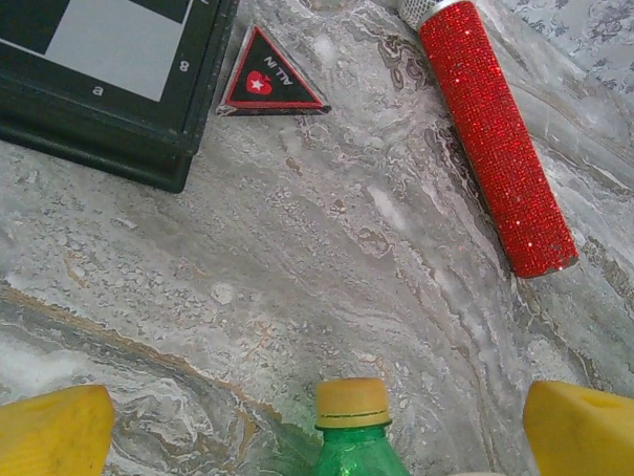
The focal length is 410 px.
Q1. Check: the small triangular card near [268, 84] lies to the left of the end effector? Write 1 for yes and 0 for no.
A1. 1

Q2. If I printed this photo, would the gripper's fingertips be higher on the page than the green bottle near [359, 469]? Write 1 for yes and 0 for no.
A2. 1

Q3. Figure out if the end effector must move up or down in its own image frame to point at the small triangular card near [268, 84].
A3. up

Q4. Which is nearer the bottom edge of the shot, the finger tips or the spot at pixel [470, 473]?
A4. the spot at pixel [470, 473]

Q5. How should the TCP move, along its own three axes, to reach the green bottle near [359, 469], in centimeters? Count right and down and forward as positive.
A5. [1.7, 7.0, 3.6]

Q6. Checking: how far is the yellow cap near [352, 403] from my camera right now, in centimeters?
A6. 16.2

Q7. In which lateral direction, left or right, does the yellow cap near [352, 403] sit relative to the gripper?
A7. right

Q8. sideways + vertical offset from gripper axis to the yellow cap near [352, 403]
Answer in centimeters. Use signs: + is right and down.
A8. [1.5, 5.2]

